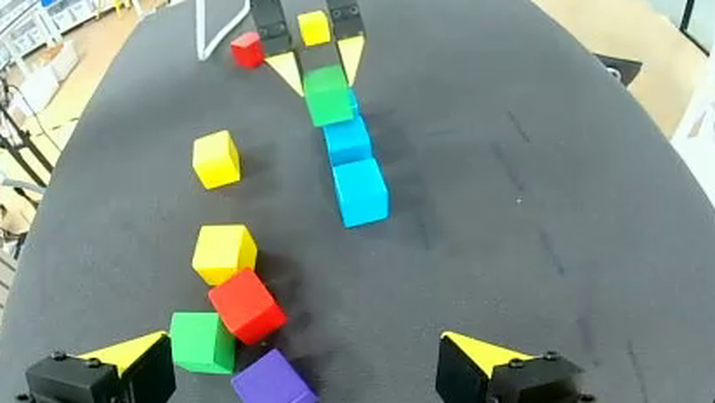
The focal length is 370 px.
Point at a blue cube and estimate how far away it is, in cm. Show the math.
Pixel: (360, 179)
Opposite edges: (354, 161), (368, 220)
Apparent span = sqrt((368 - 354)^2 + (220 - 161)^2) = 61 px
Real span: about 4.0 cm
Distance from the camera = focal length * real span / apparent span = 370 * 4.0 / 61 = 24.3 cm
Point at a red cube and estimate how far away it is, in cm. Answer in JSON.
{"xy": [250, 313], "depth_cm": 19.0}
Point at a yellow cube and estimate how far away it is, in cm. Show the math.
Pixel: (216, 162)
Opposite edges: (208, 136), (223, 185)
Apparent span = sqrt((223 - 208)^2 + (185 - 136)^2) = 51 px
Real span: about 4.1 cm
Distance from the camera = focal length * real span / apparent span = 370 * 4.1 / 51 = 29.7 cm
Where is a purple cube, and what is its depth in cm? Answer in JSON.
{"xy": [269, 388], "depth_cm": 16.3}
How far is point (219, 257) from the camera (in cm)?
21.4
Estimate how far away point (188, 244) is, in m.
0.263
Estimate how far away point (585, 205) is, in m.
0.221
